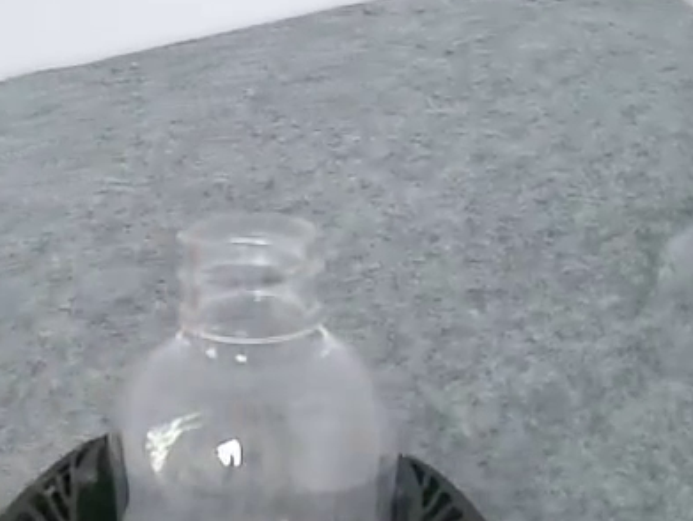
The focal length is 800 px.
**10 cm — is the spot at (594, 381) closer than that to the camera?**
no

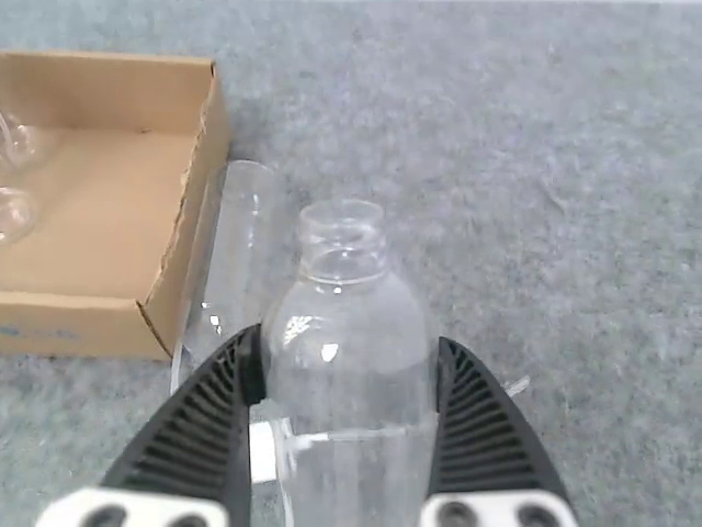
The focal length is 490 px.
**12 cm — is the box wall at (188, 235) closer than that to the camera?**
no

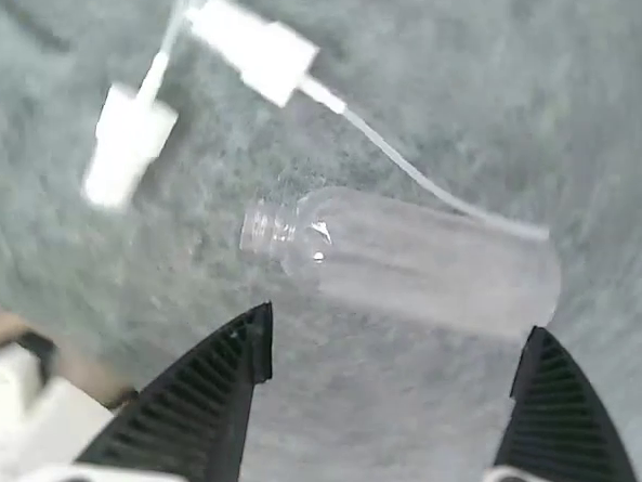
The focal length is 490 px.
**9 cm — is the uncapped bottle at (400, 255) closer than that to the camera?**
no

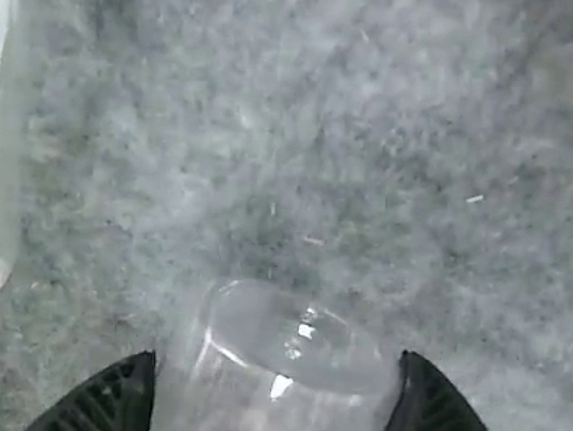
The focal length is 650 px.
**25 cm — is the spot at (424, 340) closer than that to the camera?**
yes

